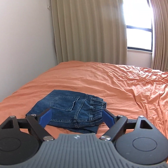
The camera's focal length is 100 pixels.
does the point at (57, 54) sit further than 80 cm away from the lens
Yes.
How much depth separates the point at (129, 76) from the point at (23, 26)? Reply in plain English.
by 16 cm
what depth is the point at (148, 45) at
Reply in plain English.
160 cm, roughly.
